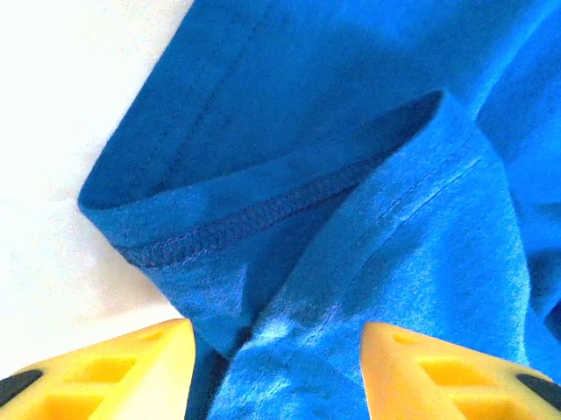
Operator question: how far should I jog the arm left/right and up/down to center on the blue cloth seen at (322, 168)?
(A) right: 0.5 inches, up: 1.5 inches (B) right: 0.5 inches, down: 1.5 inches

A

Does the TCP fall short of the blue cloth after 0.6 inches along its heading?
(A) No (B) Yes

B

